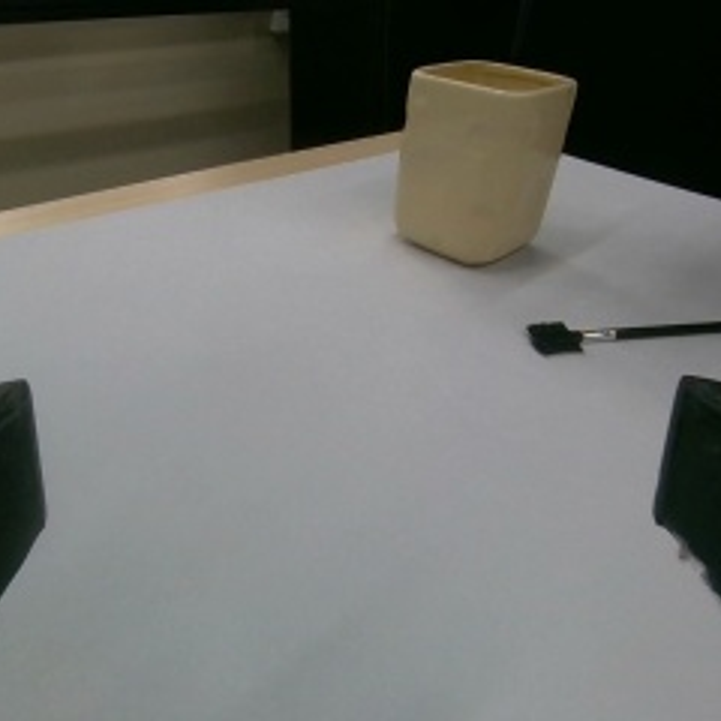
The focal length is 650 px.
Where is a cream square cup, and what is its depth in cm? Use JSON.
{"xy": [485, 157], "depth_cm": 38.3}
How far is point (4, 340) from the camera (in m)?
0.336
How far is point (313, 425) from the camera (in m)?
0.290
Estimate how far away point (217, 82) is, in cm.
170.1
